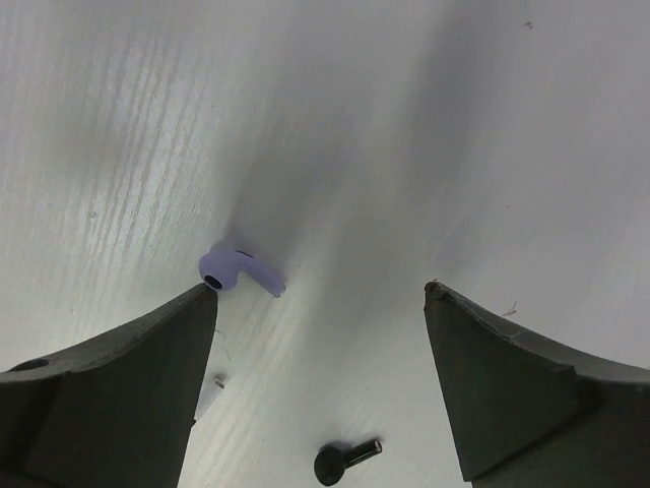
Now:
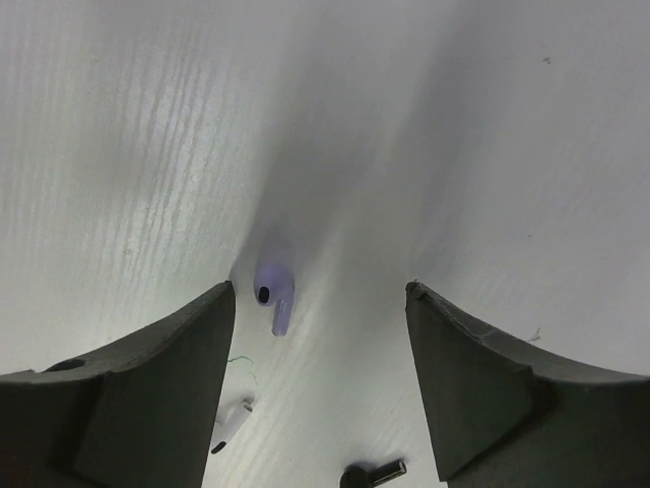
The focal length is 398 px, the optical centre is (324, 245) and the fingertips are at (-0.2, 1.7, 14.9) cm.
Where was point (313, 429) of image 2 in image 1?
[287, 408]
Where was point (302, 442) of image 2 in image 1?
[276, 422]
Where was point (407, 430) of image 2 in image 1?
[384, 408]
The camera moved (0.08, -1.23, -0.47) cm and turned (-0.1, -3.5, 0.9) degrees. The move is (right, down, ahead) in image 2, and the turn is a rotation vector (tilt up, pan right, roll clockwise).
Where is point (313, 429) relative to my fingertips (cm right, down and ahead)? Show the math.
Match in image 1: (287, 408)
Lens distortion: small
Without the rotation = (287, 408) rotated by (0.1, 3.5, -0.9) degrees = (314, 407)
Parallax in y = 407 − 429 = -22 px
Pixels from centre = 407 − 245 = 162 px
Depth = (focal length × move down − pixels from centre × move ahead) ÷ parallax = (398 × (-1.23) − 162 × (-0.47)) ÷ (-22) = (-489.54 − (-76.14)) ÷ (-22) = -413.4 ÷ (-22) = 18.8 cm
Right of the camera = (x − centre x) × depth ÷ focal length = (313 − 324) × 18.8 ÷ 398 = -0.5 cm
Down from the camera = (y − centre y) × depth ÷ focal length = (429 − 245) × 18.8 ÷ 398 = 8.7 cm
From the fingertips = (right, down, depth) − fingertips = (-0.5, 8.7, 18.8) − (-0.2, 1.7, 14.9) = (-0.3, 7.0, 3.9) cm
If I closed now, would that point be between the fingertips? no
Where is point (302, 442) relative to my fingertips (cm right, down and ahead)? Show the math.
Match in image 1: (276, 422)
Lens distortion: small
Without the rotation = (276, 422) rotated by (0.1, 3.5, -0.9) degrees = (303, 421)
Parallax in y = 421 − 442 = -21 px
Pixels from centre = 421 − 245 = 176 px
Depth = (focal length × move down − pixels from centre × move ahead) ÷ parallax = (398 × (-1.23) − 176 × (-0.47)) ÷ (-21) = (-489.54 − (-82.72)) ÷ (-21) = -406.82 ÷ (-21) = 19.4 cm
Right of the camera = (x − centre x) × depth ÷ focal length = (302 − 324) × 19.4 ÷ 398 = -1.1 cm
Down from the camera = (y − centre y) × depth ÷ focal length = (442 − 245) × 19.4 ÷ 398 = 9.6 cm
From the fingertips = (right, down, depth) − fingertips = (-1.1, 9.6, 19.4) − (-0.2, 1.7, 14.9) = (-0.9, 7.9, 4.5) cm
If I closed now, would that point be between the fingertips? no
